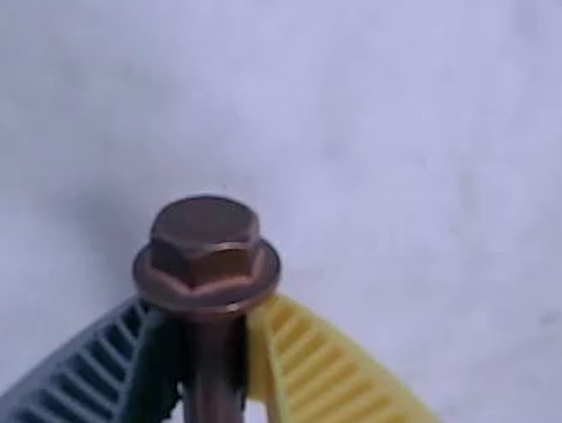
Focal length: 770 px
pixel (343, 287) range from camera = 15.3 cm
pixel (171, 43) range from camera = 13.5 cm
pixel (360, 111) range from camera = 14.2 cm
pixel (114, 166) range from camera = 14.2 cm
